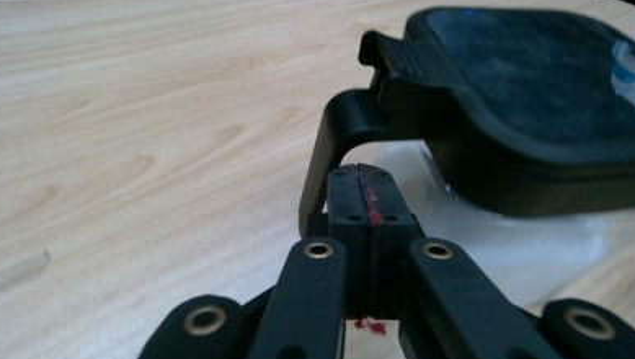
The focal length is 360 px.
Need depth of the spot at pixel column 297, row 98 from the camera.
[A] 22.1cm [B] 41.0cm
A
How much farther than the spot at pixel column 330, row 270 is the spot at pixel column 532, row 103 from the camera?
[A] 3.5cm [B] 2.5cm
B
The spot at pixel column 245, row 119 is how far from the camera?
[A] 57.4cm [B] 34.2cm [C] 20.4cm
C
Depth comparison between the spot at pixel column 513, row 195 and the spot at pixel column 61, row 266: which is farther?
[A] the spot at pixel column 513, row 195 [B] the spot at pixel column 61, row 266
B
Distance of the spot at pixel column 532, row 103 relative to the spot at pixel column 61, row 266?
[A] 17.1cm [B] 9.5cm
A
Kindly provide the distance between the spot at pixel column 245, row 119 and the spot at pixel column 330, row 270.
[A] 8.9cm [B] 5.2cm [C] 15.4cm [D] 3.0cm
C
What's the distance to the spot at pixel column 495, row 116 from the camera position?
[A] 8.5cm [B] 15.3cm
A
